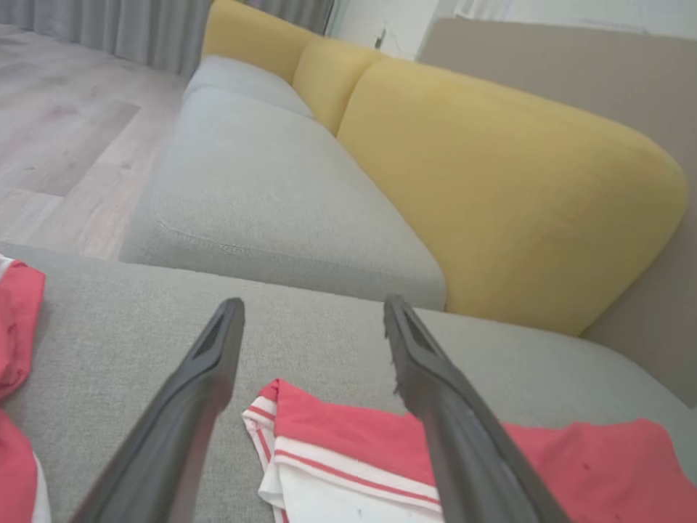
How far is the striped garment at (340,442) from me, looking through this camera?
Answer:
The depth is 8.8in.
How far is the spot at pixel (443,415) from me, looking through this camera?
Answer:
The depth is 2.8in.
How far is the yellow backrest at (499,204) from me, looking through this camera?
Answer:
The depth is 27.0in.
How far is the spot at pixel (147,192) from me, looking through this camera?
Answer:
The depth is 22.2in.
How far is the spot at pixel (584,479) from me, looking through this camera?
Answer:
The depth is 11.7in.
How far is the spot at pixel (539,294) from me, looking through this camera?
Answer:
The depth is 26.2in.
